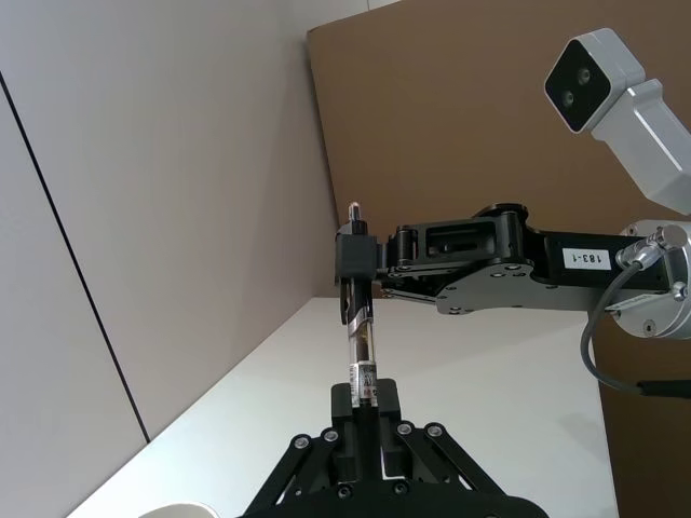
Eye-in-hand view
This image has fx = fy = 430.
depth order point (x=46, y=407) vs point (x=491, y=376) - farther: point (x=491, y=376)
camera depth of point (x=265, y=313): 0.704 metres
sensor-to-point (x=258, y=341) distance: 0.684 metres
